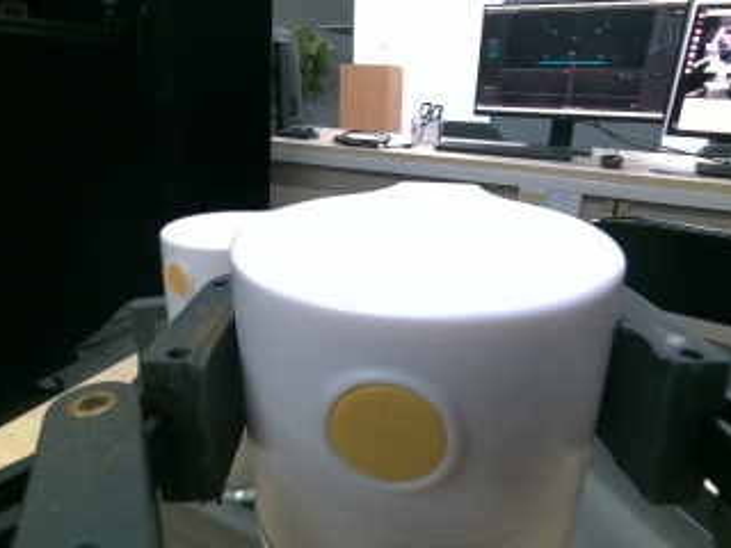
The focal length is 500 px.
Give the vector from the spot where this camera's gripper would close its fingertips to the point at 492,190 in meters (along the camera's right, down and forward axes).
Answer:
(0.371, -0.258, 1.377)

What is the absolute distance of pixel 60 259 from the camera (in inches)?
54.94

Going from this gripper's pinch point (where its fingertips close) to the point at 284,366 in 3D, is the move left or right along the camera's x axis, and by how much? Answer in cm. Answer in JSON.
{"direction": "left", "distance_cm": 1.9}

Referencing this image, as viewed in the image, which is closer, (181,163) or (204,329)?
(204,329)

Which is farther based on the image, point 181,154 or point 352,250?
point 181,154

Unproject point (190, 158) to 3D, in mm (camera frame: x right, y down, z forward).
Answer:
(-540, -356, 1529)

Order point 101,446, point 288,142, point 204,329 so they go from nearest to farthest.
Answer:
point 101,446 < point 204,329 < point 288,142

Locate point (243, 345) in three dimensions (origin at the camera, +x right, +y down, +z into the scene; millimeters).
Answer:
(-19, 11, 76)

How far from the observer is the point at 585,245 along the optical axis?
7.9 cm

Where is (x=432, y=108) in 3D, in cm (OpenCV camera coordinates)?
(25.1, -61.7, 185.4)

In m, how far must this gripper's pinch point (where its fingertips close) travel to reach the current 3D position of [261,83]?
1.44

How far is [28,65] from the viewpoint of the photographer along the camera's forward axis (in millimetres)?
1212

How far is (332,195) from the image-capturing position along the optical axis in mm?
1732

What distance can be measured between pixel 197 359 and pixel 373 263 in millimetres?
29

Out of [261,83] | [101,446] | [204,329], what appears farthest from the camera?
[261,83]

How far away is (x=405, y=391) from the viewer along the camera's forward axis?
60 millimetres

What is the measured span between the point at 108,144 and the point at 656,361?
1.64 meters

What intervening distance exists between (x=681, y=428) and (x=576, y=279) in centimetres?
2.9

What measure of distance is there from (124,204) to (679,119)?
170.5 centimetres

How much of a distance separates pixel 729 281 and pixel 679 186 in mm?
656

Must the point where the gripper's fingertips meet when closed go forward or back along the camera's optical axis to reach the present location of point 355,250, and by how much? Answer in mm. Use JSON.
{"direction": "back", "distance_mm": 37}

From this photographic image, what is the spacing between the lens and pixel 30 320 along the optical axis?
4.459ft

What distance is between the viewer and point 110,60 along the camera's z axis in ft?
4.60

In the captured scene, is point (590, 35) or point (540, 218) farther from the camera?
point (590, 35)

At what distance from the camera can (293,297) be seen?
0.06 meters

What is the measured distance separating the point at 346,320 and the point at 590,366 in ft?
0.12

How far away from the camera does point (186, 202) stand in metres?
1.53
